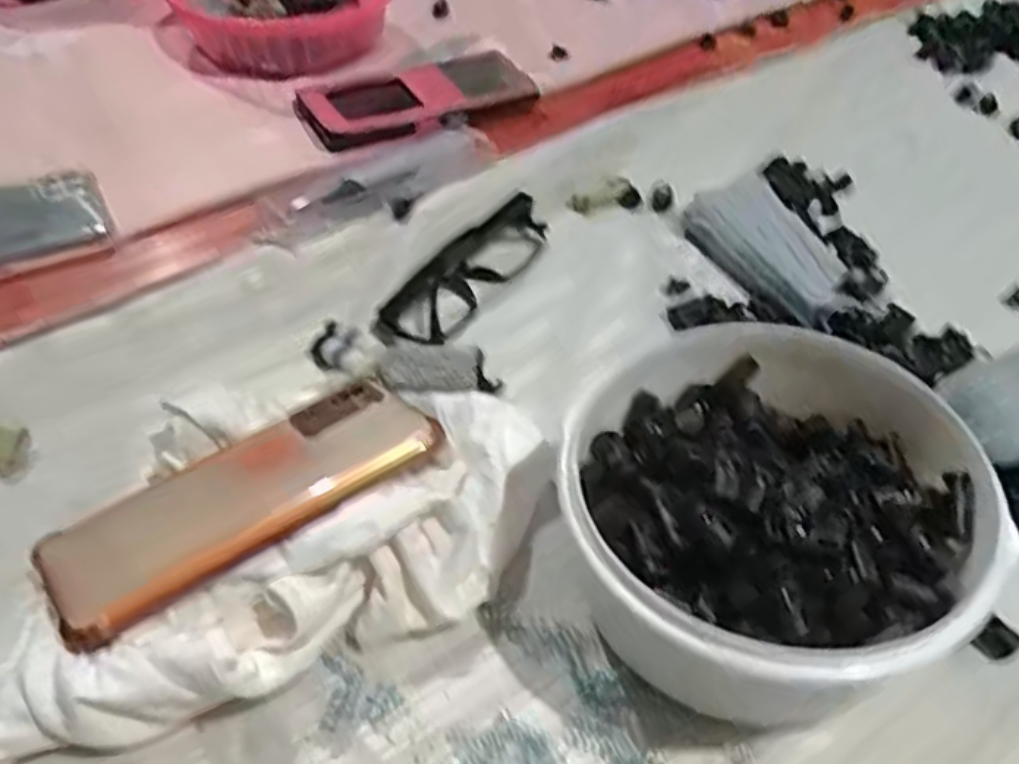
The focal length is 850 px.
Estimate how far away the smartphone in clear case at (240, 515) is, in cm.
35.6
